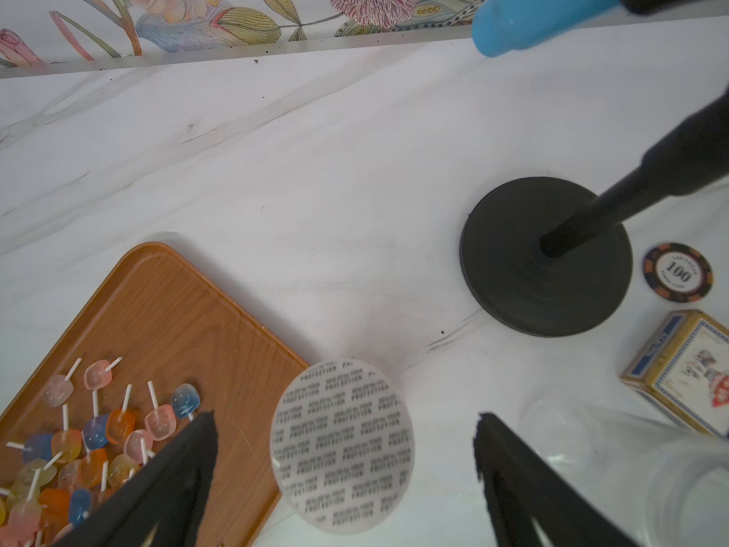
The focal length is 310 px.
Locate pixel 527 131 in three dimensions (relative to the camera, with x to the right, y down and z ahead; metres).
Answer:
(0.135, -0.111, 0.261)

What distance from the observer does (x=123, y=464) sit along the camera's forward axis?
0.226 m

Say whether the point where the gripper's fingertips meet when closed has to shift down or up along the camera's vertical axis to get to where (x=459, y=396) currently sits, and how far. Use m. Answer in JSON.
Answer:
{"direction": "down", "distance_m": 0.033}

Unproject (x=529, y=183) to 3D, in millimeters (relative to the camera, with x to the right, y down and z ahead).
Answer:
(123, -63, 236)

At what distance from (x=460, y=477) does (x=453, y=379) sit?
0.189 feet

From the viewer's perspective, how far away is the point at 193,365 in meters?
0.240

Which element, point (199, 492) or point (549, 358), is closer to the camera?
point (199, 492)

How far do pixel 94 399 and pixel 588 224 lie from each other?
0.369 meters

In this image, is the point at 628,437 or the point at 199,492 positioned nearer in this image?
the point at 199,492

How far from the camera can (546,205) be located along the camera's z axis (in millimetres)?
229

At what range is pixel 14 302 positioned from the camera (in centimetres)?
27.1

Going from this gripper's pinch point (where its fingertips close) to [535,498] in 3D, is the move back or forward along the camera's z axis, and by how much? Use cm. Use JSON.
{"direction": "back", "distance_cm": 2.5}

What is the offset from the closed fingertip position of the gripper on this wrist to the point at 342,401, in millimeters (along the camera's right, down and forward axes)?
(-3, -3, 19)

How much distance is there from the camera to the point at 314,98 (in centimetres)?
28.7

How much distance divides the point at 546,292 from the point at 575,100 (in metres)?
0.162

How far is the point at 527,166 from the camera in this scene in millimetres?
254

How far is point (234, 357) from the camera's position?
9.36 inches

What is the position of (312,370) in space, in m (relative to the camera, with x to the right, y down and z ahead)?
(-0.021, 0.035, 0.120)

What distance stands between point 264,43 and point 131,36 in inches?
5.94

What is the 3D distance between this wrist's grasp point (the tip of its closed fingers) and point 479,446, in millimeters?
42

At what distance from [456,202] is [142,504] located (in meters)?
0.246

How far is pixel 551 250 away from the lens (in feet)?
0.692

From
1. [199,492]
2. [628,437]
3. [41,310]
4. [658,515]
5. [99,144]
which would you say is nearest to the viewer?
[199,492]

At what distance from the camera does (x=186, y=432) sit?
8.2cm

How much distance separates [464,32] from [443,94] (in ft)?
0.276

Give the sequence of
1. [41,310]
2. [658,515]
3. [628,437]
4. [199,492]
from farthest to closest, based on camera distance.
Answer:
[41,310]
[628,437]
[658,515]
[199,492]

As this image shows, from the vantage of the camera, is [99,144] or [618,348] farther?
[99,144]
